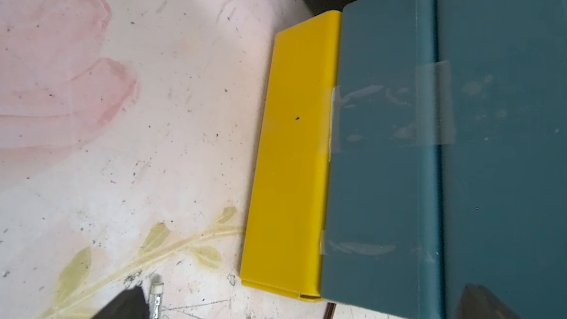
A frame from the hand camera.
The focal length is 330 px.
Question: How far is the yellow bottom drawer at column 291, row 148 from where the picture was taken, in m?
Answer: 0.258 m from the camera.

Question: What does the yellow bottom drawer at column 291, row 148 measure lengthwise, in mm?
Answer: My estimate is 202 mm.

